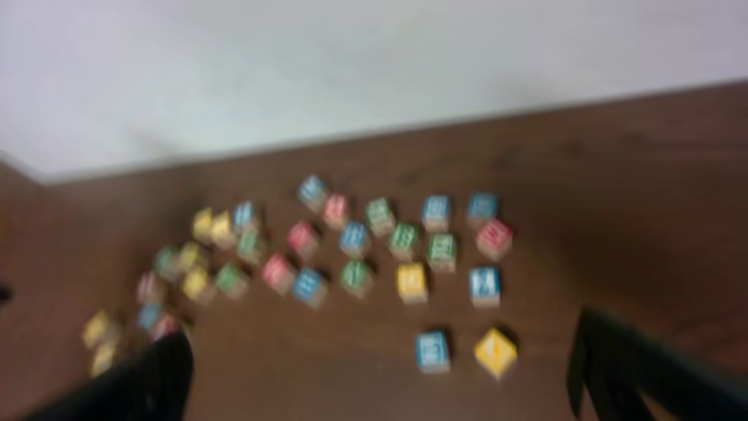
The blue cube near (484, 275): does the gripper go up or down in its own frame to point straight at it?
Down.
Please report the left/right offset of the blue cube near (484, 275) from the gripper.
Right by 4.9 inches.
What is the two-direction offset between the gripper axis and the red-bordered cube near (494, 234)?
Right by 5.6 inches, down by 5.5 inches.
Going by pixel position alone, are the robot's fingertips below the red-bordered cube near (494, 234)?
Yes.
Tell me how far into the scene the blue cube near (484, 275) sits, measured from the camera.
~16.5 inches.
